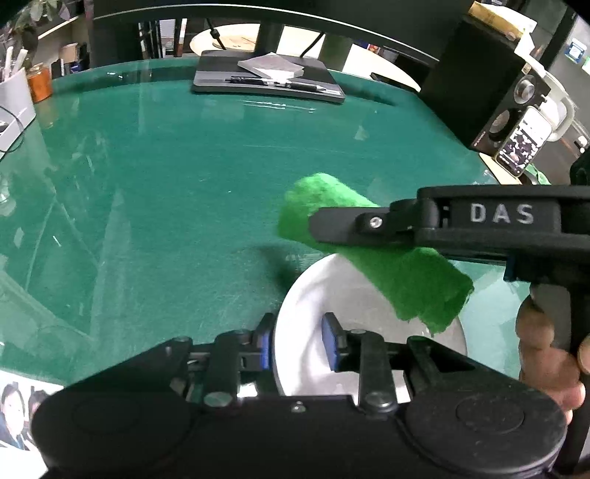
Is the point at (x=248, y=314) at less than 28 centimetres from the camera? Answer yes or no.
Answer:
Yes.
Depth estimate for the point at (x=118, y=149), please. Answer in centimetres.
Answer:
21.5 centimetres.
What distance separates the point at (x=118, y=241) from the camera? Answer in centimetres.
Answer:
16.9 centimetres.
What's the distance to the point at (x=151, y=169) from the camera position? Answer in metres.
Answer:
0.211 metres.
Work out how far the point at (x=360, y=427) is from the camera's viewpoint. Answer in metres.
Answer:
0.051 metres.
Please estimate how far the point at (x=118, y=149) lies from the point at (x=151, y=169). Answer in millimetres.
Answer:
56 millimetres.
